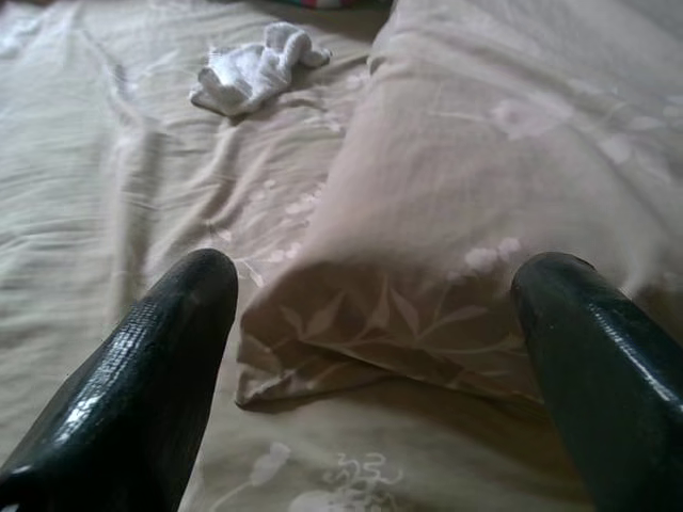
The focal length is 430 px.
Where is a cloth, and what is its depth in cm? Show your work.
Position in the image: (240, 77)
Endpoints: (198, 105), (306, 32)
Size in pixels = sqrt((306 - 198)^2 + (105 - 32)^2) = 130 px
True size ≈ 18.0 cm
Distance = focal length * true size / size in pixels = 430 * 18.0 / 130 = 59.5 cm
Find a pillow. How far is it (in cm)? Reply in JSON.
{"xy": [513, 133], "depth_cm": 30.3}
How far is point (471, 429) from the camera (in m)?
0.281
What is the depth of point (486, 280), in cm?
24.1
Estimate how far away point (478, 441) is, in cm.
27.7
